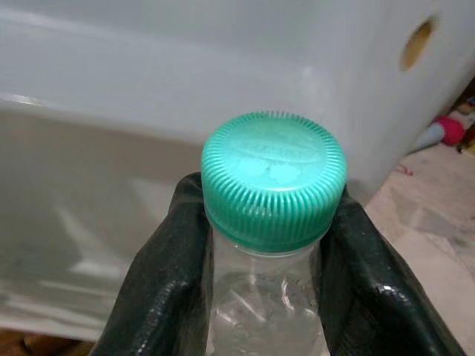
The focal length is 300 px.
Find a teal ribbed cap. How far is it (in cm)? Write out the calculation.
Pixel: (274, 166)
Endpoints: (202, 182), (344, 182)
Span in the image = 344 - 202 = 142 px
Physical span ≈ 3.2 cm
Depth = focal length · physical span / span in the image = 300 · 3.2 / 142 = 6.8 cm
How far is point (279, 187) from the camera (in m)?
0.061
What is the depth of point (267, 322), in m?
0.092
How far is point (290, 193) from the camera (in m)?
0.061
